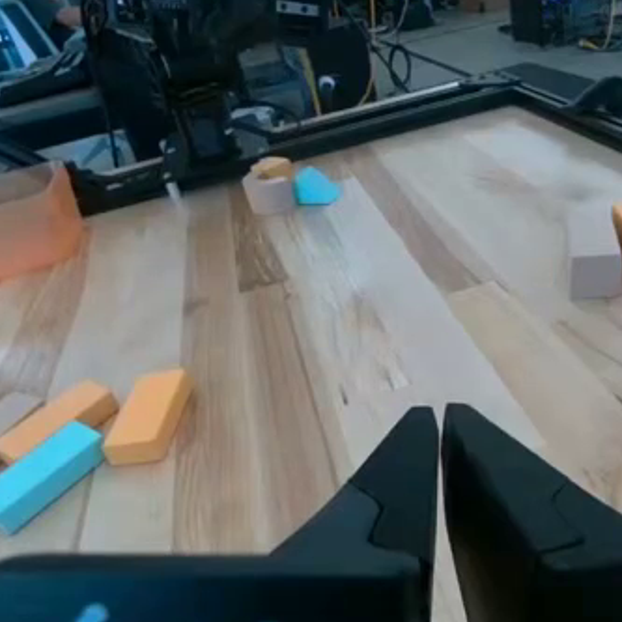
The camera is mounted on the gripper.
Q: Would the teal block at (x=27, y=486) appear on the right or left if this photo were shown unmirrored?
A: Left
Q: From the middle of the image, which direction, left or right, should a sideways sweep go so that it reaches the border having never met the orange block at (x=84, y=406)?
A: Right
